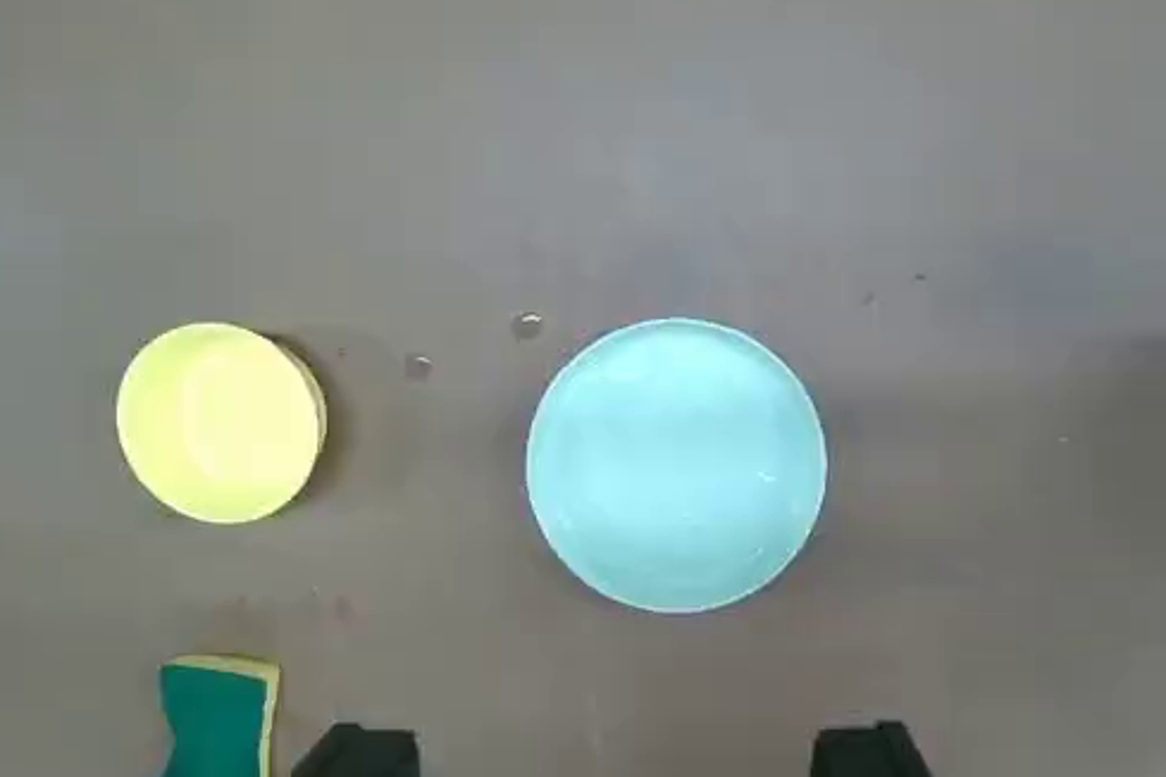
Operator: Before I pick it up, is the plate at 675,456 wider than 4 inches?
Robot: Yes.
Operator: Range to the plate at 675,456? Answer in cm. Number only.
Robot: 58.2
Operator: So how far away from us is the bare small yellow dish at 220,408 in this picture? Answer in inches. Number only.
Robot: 22.6
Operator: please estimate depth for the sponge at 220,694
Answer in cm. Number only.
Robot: 60.1
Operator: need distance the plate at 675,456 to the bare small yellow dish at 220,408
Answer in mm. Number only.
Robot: 286
